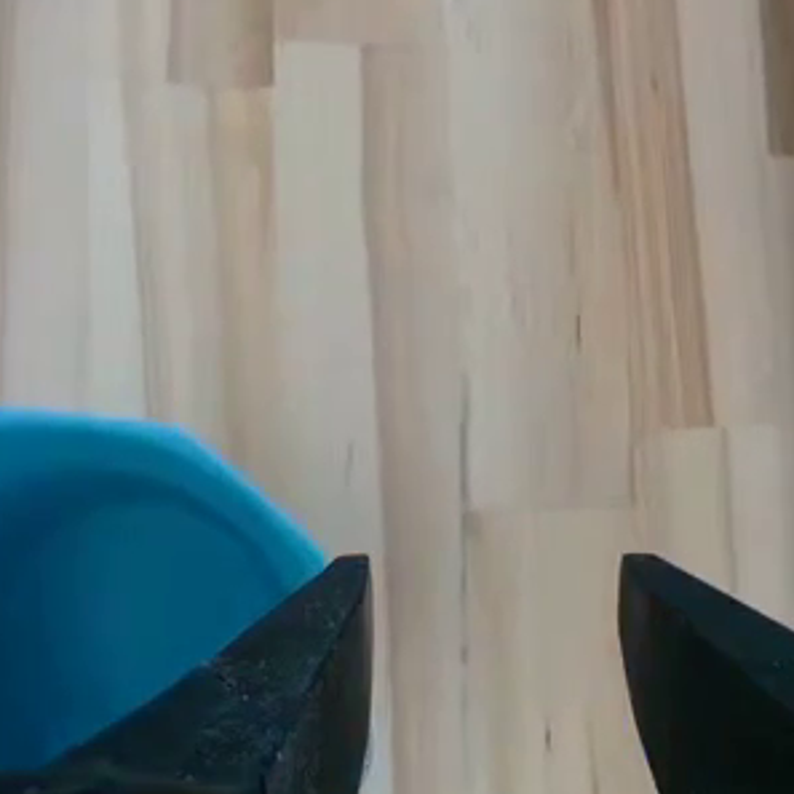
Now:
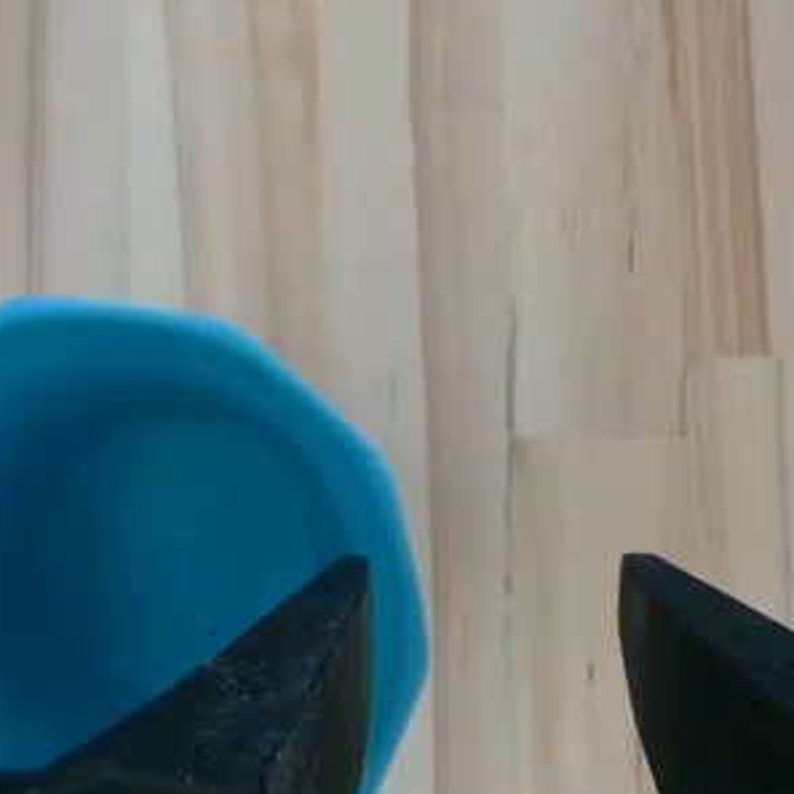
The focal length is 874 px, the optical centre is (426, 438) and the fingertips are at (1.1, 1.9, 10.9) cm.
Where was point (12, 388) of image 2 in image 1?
out of view
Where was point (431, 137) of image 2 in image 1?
[384, 222]
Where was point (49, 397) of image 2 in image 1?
[4, 492]
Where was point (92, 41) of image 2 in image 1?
[54, 135]
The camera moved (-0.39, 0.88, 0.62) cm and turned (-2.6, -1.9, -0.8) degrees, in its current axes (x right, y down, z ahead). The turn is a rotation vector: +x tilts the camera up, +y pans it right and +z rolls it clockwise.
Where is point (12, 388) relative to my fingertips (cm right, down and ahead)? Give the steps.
In image 1: out of view, so can't triangulate
Estimated depth ≈ 13.7 cm
Right of the camera = (x - centre x) × depth / focal length = (12 - 426) × 13.7 / 874 = -6.5 cm
Down from the camera = (y - centre y) × depth / focal length = (388 - 438) × 13.7 / 874 = -0.8 cm
Offset = (right, down, depth) - fingertips = (-6.5, -0.8, 13.7) - (1.1, 1.9, 10.9) = (-7.6, -2.7, 2.8) cm
Between the fingers? no
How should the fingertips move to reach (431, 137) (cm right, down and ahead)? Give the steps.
In image 1: (384, 222)
Lens distortion: small
Corrected for the turn = (384, 222) rotated by (2.6, 1.9, 0.8) degrees = (416, 179)
Shift in y = 179 - 137 = 42 px
Pixels from centre = 179 - 438 = -259 px
Depth = (focal length × move down - pixels from centre × move ahead) / shift = (874 × 0.88 - (-259) × 0.62) / 42 = (769.12 - (-160.58)) / 42 = 929.7 / 42 = 22.1 cm
Right of the camera = (x - centre x) × depth / focal length = (431 - 426) × 22.1 / 874 = 0.1 cm
Down from the camera = (y - centre y) × depth / focal length = (137 - 438) × 22.1 / 874 = -7.6 cm
Offset = (right, down, depth) - fingertips = (0.1, -7.6, 22.1) - (1.1, 1.9, 10.9) = (-1.0, -9.5, 11.2) cm
Between the fingers? no
